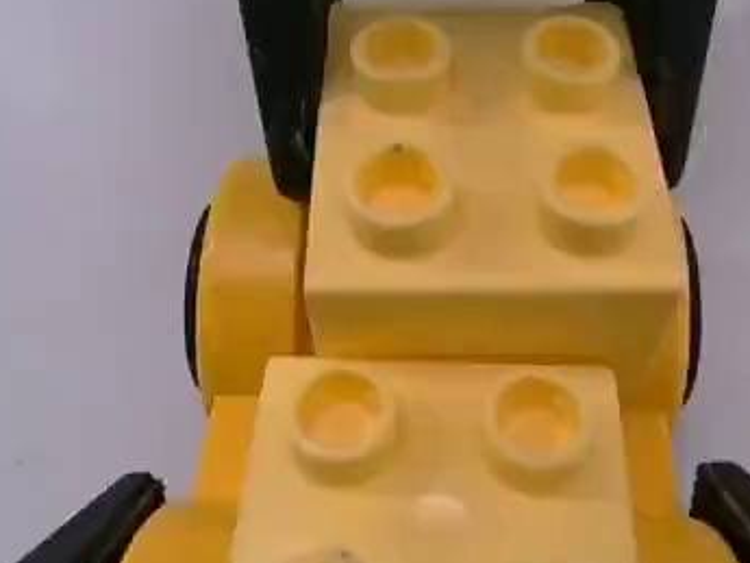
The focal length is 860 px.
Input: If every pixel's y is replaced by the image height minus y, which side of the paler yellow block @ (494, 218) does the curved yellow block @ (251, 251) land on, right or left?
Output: left
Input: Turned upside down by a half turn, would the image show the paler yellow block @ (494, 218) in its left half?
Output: yes
